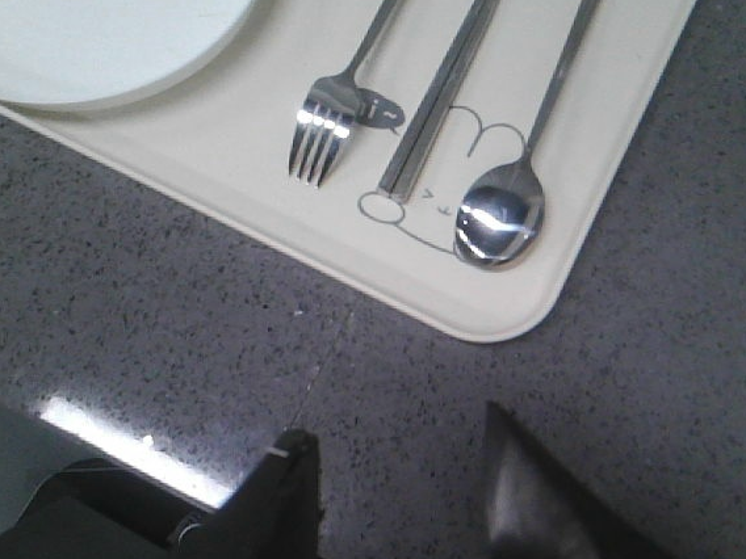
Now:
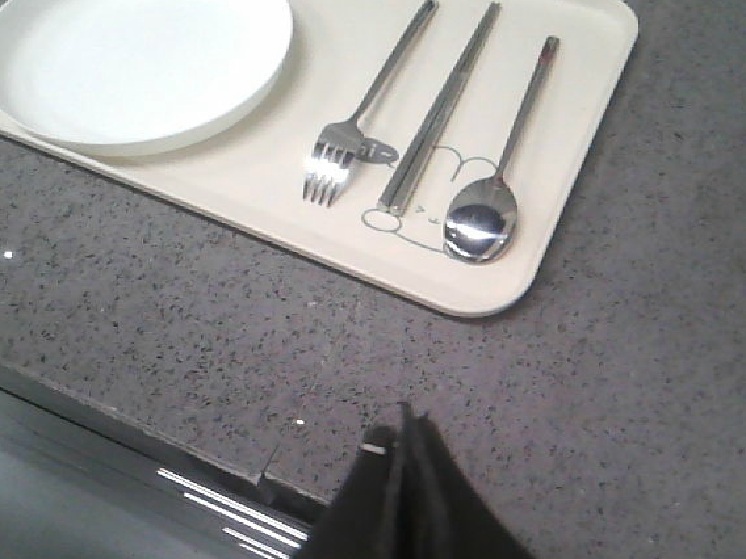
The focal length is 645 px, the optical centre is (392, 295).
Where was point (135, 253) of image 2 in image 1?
[90, 240]
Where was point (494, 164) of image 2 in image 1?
[522, 136]
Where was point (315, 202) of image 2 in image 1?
[303, 180]
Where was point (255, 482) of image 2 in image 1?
hidden
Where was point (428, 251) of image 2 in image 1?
[436, 251]
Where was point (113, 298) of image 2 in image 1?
[68, 298]
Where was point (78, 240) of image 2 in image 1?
[22, 220]
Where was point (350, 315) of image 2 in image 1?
[341, 329]
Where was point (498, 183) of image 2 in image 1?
[523, 165]
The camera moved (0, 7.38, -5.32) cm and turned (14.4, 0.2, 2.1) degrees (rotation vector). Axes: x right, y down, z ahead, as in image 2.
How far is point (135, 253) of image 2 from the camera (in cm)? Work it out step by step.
In image 1: (90, 240)
Lens distortion: small
With the camera's turn undone = (90, 240) rotated by (-14.4, -0.2, -2.1) degrees = (85, 415)
Parallax in y = 415 − 253 = 162 px
Pixels from centre = 415 − 295 = 120 px
Depth = (focal length × move down − pixels from centre × move ahead) / parallax = (645 × 7.38 − 120 × (-5.32)) / 162 = (4760.1 − (-638.4)) / 162 = 5398.5 / 162 = 33.3 cm
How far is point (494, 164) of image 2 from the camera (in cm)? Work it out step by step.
In image 1: (522, 136)
Lens distortion: small
With the camera's turn undone = (522, 136) rotated by (-14.4, -0.2, -2.1) degrees = (513, 297)
Parallax in y = 297 − 164 = 133 px
Pixels from centre = 297 − 295 = 2 px
Depth = (focal length × move down − pixels from centre × move ahead) / parallax = (645 × 7.38 − 2 × (-5.32)) / 133 = (4760.1 − (-10.64)) / 133 = 4770.74 / 133 = 35.9 cm
